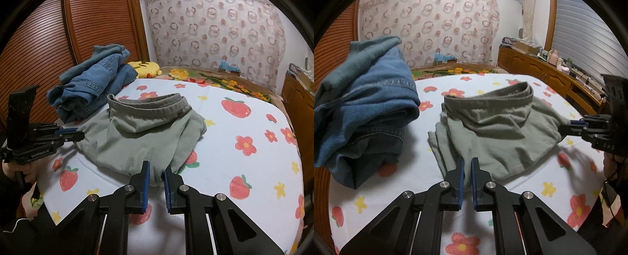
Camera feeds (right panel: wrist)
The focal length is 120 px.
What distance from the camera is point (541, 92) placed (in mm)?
317

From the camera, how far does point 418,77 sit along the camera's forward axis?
92.8 cm

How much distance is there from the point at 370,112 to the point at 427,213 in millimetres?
89

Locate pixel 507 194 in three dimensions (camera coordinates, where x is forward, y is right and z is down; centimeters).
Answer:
(6.7, 2.5, 3.9)

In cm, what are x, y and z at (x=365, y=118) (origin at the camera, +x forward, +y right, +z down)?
(7.5, -8.6, -1.2)

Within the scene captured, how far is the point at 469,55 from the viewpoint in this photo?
1679 mm

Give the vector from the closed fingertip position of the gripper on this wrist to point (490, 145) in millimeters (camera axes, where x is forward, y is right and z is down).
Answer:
(11, 26, -20)

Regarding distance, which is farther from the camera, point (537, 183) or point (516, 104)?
point (516, 104)

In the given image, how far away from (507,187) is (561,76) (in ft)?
4.638

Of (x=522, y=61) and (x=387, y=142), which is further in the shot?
(x=522, y=61)

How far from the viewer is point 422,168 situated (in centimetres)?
13.5

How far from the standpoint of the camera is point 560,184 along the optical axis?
0.407 feet

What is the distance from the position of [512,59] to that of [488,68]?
682mm

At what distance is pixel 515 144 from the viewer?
0.467ft

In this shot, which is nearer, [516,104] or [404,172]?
[404,172]

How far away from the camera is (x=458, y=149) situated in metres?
0.130

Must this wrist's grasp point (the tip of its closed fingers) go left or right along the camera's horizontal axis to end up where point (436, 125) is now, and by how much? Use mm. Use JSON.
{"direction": "left", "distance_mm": 46}

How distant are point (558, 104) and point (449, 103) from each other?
32.1 centimetres

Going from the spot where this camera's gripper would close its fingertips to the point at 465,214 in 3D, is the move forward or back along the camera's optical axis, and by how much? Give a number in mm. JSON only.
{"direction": "back", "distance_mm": 28}

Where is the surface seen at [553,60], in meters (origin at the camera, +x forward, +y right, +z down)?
(1.102, 1.133, -0.958)

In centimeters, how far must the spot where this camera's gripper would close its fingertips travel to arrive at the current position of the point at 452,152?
2.4

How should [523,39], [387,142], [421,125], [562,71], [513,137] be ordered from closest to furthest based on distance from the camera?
[387,142] → [513,137] → [421,125] → [562,71] → [523,39]

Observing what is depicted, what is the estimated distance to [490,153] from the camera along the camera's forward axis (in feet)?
0.444

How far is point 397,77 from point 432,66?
127.1 cm

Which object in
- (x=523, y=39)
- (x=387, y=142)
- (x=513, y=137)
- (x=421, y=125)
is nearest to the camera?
(x=387, y=142)

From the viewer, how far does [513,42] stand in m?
1.438

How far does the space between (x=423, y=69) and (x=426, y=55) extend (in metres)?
0.672
